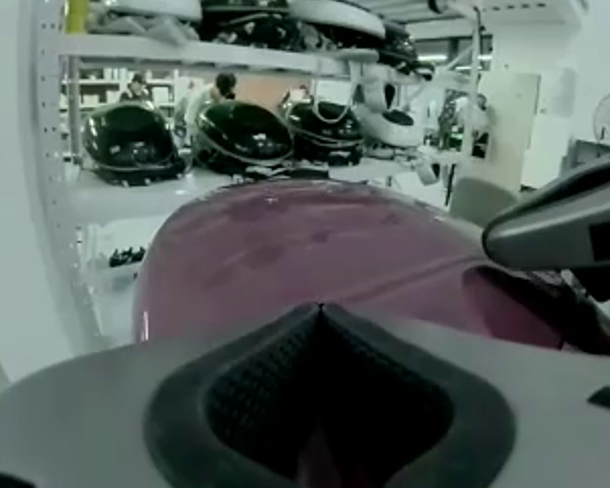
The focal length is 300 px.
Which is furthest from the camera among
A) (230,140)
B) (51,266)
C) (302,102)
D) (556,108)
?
(556,108)

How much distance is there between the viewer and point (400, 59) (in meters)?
1.06

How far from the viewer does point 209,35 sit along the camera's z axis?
760mm

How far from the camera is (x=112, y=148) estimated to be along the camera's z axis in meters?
0.80

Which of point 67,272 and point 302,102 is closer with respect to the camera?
point 67,272

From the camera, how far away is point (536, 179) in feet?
11.74

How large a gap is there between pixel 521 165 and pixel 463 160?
2845 mm

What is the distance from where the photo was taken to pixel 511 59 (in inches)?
135.28

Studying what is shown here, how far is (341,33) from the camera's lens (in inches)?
35.19

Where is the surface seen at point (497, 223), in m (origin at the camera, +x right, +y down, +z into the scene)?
(0.106, -0.006, 0.154)

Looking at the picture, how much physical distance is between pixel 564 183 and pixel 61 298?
1041 millimetres

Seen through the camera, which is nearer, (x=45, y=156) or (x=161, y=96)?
(x=45, y=156)

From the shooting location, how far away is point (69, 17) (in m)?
0.49

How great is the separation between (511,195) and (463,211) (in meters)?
0.25

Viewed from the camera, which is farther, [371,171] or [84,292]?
[371,171]

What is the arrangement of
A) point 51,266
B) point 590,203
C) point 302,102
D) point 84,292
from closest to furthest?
1. point 590,203
2. point 51,266
3. point 84,292
4. point 302,102

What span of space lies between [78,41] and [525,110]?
475.5cm

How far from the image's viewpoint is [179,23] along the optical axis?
62.1 centimetres

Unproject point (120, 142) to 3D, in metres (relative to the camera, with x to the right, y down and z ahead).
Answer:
(-0.555, -0.273, 0.803)

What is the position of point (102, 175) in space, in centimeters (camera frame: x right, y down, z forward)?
(-66.1, -19.0, 88.3)

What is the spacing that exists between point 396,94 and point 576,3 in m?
3.79

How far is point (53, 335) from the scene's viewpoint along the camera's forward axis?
0.77 metres

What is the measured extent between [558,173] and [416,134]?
345.4 cm
